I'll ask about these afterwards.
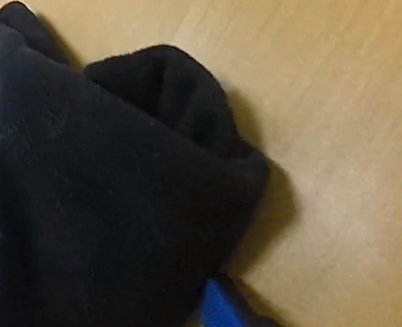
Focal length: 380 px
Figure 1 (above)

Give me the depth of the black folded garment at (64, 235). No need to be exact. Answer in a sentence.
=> From the lens, the black folded garment at (64, 235) is about 13 cm away.
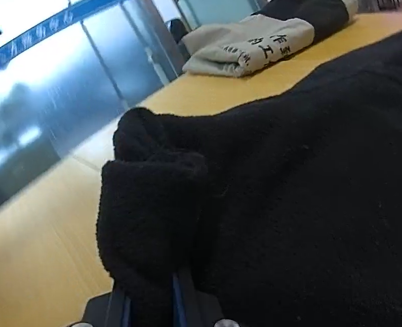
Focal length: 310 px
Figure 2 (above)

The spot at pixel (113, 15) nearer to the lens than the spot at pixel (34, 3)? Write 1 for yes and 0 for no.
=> 0
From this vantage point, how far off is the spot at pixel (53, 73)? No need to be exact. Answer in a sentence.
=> In this image, the depth of the spot at pixel (53, 73) is roughly 138 cm.
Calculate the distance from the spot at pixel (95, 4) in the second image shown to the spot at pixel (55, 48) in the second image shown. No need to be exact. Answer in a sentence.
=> From the spot at pixel (95, 4) in the second image shown to the spot at pixel (55, 48) in the second image shown it is 33 cm.
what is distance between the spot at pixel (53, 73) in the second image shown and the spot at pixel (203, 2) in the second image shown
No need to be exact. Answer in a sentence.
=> The spot at pixel (53, 73) in the second image shown and the spot at pixel (203, 2) in the second image shown sit about 160 cm from each other.
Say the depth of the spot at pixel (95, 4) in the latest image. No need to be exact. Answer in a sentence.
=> In camera coordinates, the spot at pixel (95, 4) in the latest image has a depth of 143 cm.
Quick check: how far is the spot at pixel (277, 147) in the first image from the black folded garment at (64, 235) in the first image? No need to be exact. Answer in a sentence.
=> The distance of the spot at pixel (277, 147) in the first image from the black folded garment at (64, 235) in the first image is about 8 cm.
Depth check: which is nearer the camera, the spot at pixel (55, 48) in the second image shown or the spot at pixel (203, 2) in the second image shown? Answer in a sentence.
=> For the spot at pixel (55, 48) in the second image shown versus the spot at pixel (203, 2) in the second image shown, closer to the camera is the spot at pixel (55, 48) in the second image shown.
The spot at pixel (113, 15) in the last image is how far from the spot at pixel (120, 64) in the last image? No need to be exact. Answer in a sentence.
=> Measured in 3D, the distance from the spot at pixel (120, 64) in the last image to the spot at pixel (113, 15) in the last image is 28 cm.
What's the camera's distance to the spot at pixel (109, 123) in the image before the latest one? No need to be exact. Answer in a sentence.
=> The spot at pixel (109, 123) in the image before the latest one sits 12 cm from the camera.
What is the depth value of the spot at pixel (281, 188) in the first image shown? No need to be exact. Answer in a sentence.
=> The camera's distance to the spot at pixel (281, 188) in the first image shown comes out to 12 cm.
